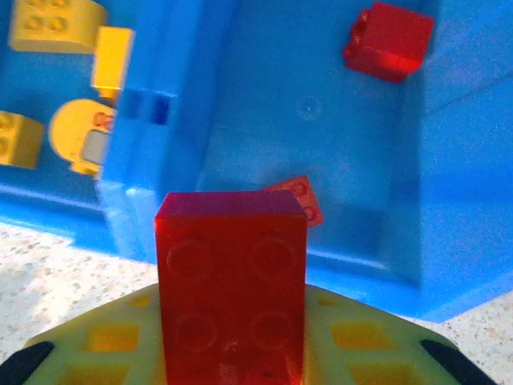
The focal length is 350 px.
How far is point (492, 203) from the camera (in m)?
0.140
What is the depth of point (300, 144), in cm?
23.4
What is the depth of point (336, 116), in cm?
23.5
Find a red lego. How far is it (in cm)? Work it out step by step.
Pixel: (387, 46)
Edges: (351, 29), (425, 54)
Apparent size = √((425 - 351)² + (54 - 29)²) = 78 px
Physical size ≈ 4.7 cm
Depth = focal length · physical size / apparent size = 350 · 4.7 / 78 = 21.1 cm
